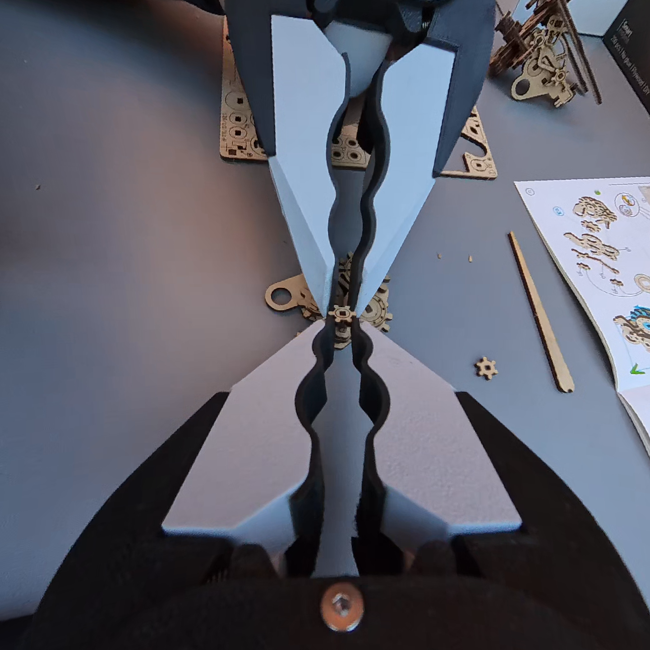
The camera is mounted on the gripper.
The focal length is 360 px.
1. Camera-to-pixel (x=122, y=120) range?
Approx. 230 millimetres.
2. For this image, determine the depth of pixel (x=19, y=453).
Approx. 146 millimetres.
3. How far back from the lens is pixel (x=188, y=272)?
Approx. 191 millimetres.
4. How much depth separates pixel (x=410, y=463) from pixel (x=363, y=200)?
Approx. 80 millimetres.
5. Please verify whether the lens is less than 130 millimetres from pixel (x=458, y=325). Answer yes or no.
No.
